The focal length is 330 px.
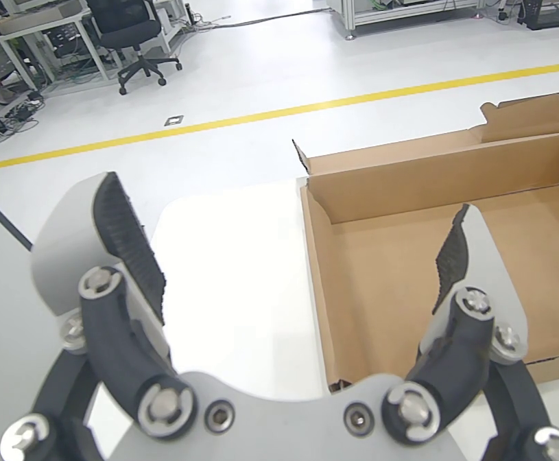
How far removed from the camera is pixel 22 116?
2.887m

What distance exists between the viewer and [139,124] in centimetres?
229.5

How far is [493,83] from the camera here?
6.014 feet

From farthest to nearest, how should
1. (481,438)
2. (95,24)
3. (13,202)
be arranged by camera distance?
(95,24) > (13,202) > (481,438)

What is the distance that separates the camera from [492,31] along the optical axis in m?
2.285

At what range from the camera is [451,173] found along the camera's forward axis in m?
0.370

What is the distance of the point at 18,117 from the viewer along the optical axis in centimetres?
288.3

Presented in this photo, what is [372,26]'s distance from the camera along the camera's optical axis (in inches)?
109.38

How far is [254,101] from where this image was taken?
2.206m

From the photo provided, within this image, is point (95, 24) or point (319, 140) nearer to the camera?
point (319, 140)

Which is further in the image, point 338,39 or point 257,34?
point 257,34

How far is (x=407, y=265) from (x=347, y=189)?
0.353ft

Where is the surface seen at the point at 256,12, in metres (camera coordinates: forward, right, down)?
(3.675, -0.282, -2.650)

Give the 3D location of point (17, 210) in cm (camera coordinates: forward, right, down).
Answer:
(187.0, -151.3, -11.1)

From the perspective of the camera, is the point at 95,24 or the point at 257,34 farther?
the point at 257,34

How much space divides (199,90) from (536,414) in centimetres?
278.8

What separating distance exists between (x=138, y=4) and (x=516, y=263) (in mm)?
3325

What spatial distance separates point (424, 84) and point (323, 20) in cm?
172.6

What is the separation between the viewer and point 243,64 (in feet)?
8.900

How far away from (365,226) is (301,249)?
8.2 centimetres

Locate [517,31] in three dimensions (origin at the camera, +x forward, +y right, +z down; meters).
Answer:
(2.220, 1.833, -1.514)

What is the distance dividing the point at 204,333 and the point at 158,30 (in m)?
3.096

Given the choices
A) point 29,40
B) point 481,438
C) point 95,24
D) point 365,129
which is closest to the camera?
point 481,438
